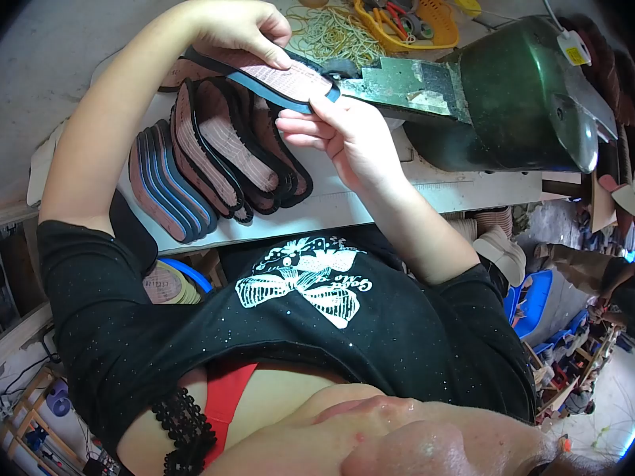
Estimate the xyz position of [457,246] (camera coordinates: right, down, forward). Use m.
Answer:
(0.182, 0.010, 0.279)

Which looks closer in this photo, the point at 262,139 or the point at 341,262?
the point at 341,262

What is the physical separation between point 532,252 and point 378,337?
5.930 ft

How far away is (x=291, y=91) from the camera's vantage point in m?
0.209

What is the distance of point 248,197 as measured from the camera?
1.295ft

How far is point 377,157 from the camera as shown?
21.2cm

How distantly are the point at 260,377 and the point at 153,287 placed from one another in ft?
1.109

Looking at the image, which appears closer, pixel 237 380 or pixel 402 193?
pixel 237 380

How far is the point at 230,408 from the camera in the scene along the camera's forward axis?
0.147 metres

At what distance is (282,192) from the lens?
0.353 metres

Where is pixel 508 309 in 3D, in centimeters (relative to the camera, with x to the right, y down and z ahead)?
(125.4, 45.4, 117.3)

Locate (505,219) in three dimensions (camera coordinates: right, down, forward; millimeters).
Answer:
(799, -85, 803)

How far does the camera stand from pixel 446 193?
44.8cm

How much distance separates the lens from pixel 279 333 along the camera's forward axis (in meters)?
0.193

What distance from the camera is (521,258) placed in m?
0.709

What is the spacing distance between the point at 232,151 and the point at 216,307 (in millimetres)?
220

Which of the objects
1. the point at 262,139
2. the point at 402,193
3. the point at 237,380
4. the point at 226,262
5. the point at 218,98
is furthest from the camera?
the point at 226,262

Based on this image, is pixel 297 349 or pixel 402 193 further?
pixel 402 193

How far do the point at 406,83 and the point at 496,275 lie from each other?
0.869 metres

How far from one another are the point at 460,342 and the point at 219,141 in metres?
0.374

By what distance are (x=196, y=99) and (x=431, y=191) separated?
17.84 inches

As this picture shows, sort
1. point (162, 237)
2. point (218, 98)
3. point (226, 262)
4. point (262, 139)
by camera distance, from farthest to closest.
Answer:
point (226, 262) → point (162, 237) → point (262, 139) → point (218, 98)

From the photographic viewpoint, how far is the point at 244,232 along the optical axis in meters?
0.426
